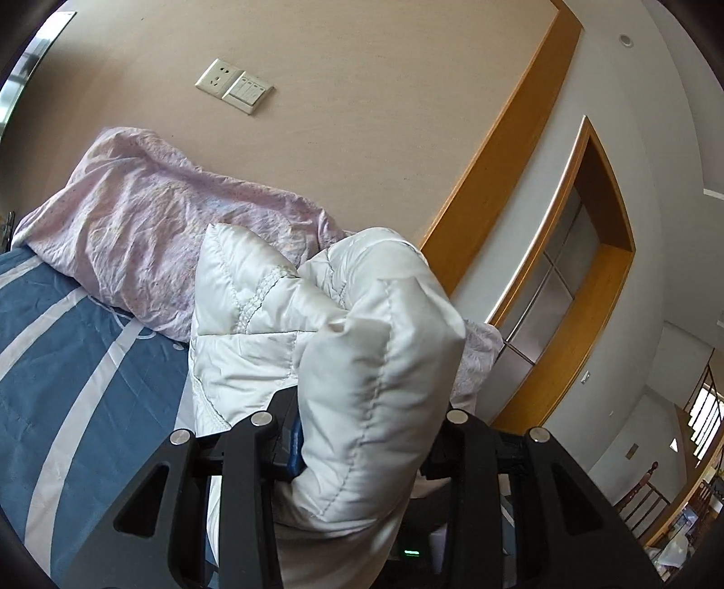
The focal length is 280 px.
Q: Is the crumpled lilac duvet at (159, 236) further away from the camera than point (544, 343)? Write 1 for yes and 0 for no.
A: 0
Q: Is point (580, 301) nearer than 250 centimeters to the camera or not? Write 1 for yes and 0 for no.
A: 1
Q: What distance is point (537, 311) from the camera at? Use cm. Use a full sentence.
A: In camera coordinates, point (537, 311) has a depth of 132.7 centimeters.
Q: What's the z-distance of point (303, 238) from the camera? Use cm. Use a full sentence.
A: Point (303, 238) lies at roughly 49.5 centimeters from the camera.
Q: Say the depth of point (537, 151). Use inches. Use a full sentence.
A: From the viewpoint of this photo, point (537, 151) is 26.5 inches away.
